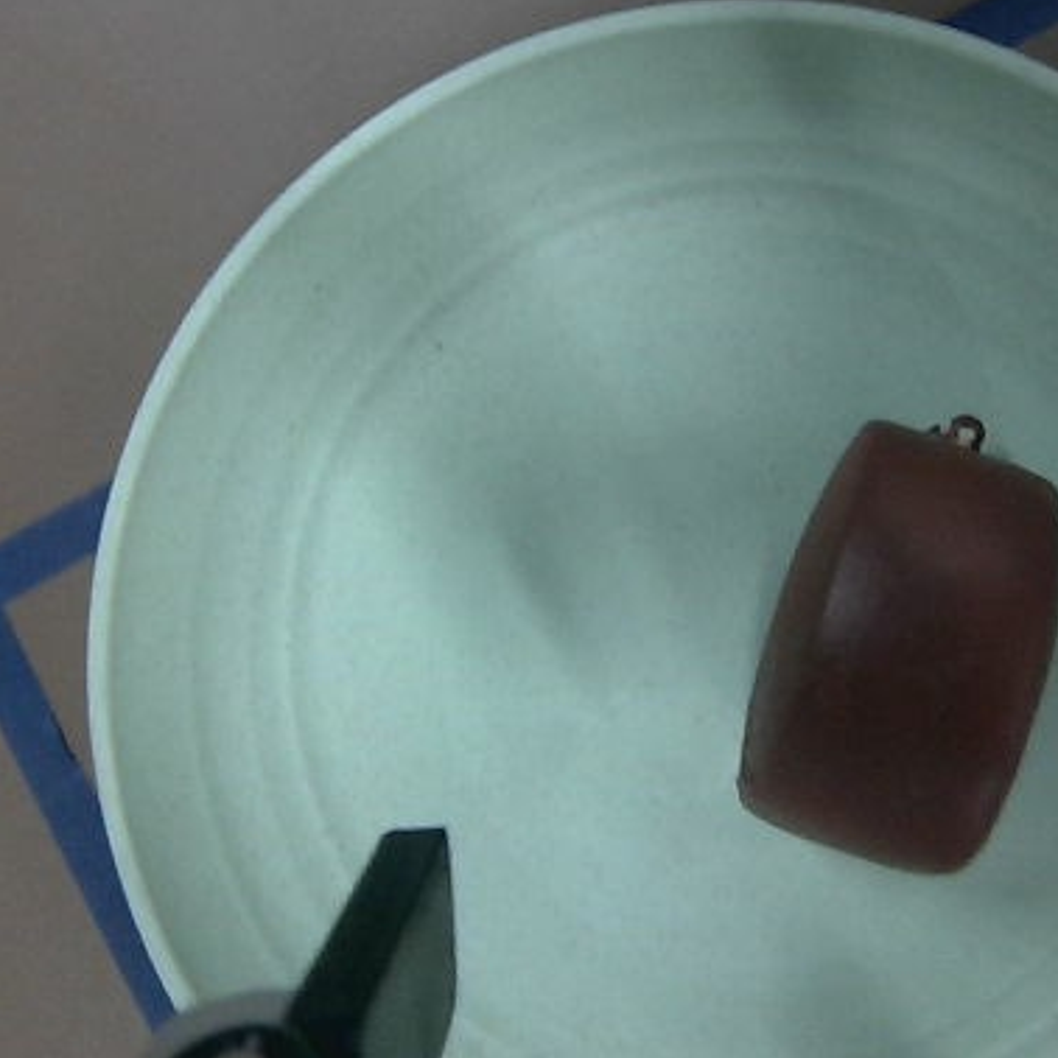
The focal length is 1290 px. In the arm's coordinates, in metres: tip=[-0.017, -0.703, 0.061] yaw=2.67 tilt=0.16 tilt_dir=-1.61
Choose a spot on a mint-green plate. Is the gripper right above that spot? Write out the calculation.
Mint-green plate: at (496, 421)
Going straight down, the gripper lands at: (817, 815)
Gap right in the image ~ -0.052 m
Gap up in the image ~ 0.056 m
Image right, in the arm's axes = (cos(yaw), sin(yaw)) = (cos(2.67), sin(2.67)) = (-0.891, 0.454)
Image up, in the arm's axes = (-sin(yaw), cos(yaw)) = (-0.454, -0.891)
Move = gap right * image right + gap up * image up = -0.052 * (-0.891, 0.454) + 0.056 * (-0.454, -0.891) = (0.021, -0.074) m
Goal = tip + move = (-0.017, -0.703) + (0.021, -0.074) = (0.004, -0.777) m
Distance to move = sqrt(0.021**2 + (-0.074)**2) = 0.077 m
Lined up (within 0.02 m)? 0.077 >= 0.02, so no
